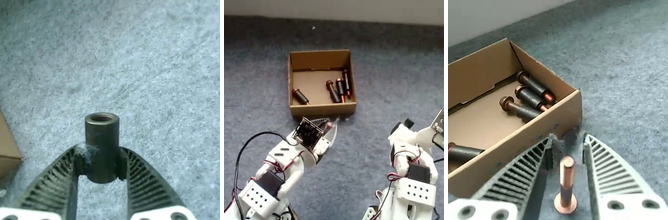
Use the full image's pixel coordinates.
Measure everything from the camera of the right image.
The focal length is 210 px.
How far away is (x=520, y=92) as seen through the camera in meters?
0.27

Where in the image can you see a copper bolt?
(566, 180)

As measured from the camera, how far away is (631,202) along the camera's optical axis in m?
0.07

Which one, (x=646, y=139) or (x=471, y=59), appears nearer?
(x=646, y=139)

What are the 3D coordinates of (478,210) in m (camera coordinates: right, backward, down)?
(-0.027, -0.072, 0.034)

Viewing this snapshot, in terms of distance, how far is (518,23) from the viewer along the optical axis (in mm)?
440

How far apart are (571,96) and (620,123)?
7.3cm

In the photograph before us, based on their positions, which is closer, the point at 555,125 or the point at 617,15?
the point at 555,125

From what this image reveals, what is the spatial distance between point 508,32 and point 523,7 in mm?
71

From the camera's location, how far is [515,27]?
1.404 ft

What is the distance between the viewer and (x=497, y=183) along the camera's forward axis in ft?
0.29

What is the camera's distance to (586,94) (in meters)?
0.28

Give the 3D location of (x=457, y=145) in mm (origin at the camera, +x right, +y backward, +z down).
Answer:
(-107, -225, 38)

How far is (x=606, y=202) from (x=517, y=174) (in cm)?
4.3

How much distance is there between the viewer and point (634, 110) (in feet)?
0.82

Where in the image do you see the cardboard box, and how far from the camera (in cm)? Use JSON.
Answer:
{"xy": [532, 137], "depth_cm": 20.0}

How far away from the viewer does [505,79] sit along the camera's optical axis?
0.31 meters

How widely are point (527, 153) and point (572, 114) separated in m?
0.12

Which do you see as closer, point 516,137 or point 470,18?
point 516,137
